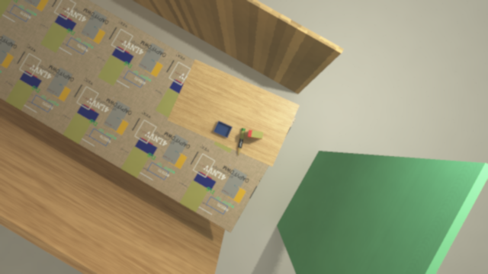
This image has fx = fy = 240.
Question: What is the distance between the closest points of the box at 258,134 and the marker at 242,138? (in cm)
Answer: 1.5 cm

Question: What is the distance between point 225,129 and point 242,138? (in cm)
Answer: 8.9 cm

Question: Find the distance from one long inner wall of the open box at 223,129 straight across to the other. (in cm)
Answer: 4.9 cm

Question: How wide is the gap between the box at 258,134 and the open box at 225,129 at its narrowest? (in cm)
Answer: 7.5 cm

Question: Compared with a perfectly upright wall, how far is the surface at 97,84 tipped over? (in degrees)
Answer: 90°

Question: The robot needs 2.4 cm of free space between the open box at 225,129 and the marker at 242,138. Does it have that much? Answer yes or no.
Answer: Yes

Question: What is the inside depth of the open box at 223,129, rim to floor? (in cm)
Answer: 1.8 cm

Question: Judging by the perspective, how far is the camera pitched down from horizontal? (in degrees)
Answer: 88°

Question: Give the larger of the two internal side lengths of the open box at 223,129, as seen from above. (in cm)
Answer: 6.2 cm

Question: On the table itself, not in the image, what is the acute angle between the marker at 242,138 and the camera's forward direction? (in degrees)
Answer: 16°

